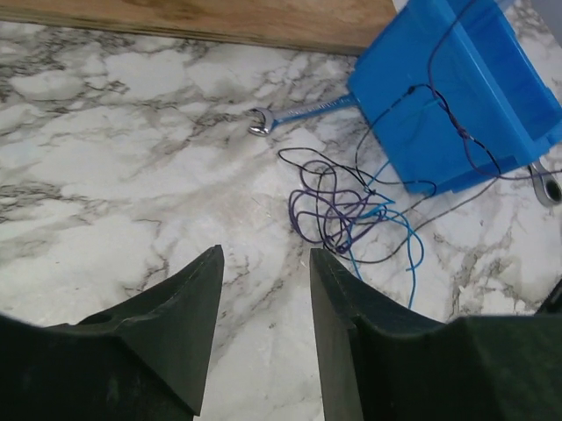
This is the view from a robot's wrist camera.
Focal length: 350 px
Seen from the wrist camera, the blue bin at (493, 88) is offset from the fingertips by 15cm right.
Along the gripper's pointing direction, the wrench at (270, 118) lies ahead of the fingertips by 16cm.
From the viewpoint of this photo, the blue bin at (493, 88) is 22cm away.
